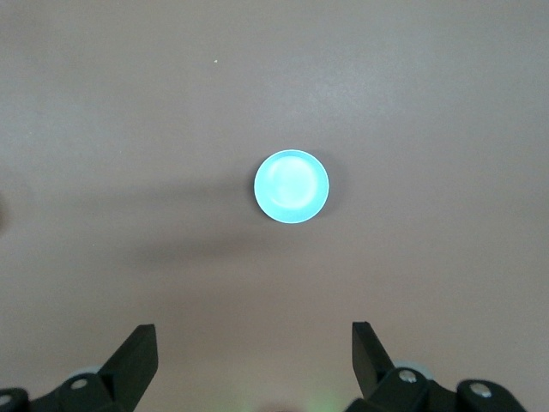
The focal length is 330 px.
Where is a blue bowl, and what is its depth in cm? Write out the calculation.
Location: (292, 186)
Opposite edges: (253, 186), (329, 186)
Size in the image = 329 - 253 = 76 px
Physical size ≈ 12.8 cm
Depth = focal length × physical size / size in the image = 330 × 12.8 / 76 = 55.6 cm
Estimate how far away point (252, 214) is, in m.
0.590
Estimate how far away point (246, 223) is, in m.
0.594
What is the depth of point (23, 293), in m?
0.633
